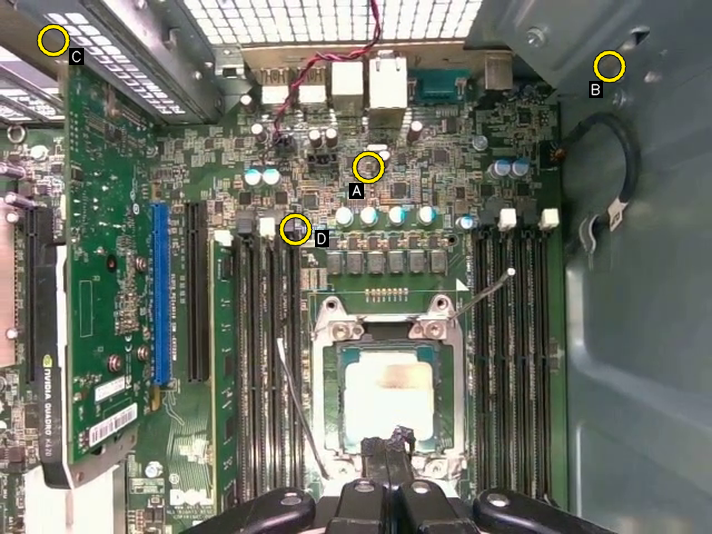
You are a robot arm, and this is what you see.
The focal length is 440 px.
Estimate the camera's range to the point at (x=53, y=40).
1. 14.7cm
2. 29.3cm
1. 14.7cm
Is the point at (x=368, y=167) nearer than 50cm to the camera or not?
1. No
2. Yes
2. Yes
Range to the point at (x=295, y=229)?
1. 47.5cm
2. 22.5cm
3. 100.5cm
2. 22.5cm
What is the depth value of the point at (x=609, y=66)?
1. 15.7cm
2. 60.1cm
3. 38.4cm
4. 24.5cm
1. 15.7cm
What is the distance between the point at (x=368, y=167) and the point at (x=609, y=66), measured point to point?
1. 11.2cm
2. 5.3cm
1. 11.2cm
